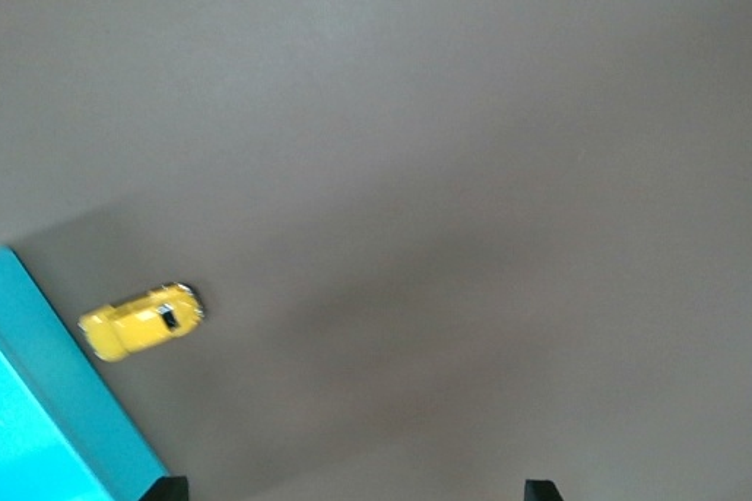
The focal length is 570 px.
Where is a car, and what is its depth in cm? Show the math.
Pixel: (137, 323)
Edges: (88, 341), (199, 299)
Span in pixels = √((199 - 88)² + (341 - 299)²) = 119 px
Physical span ≈ 10.5 cm
Distance = focal length × physical span / span in pixels = 570 × 10.5 / 119 = 50.3 cm
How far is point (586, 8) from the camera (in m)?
0.481
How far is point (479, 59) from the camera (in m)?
0.487
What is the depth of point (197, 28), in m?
0.462
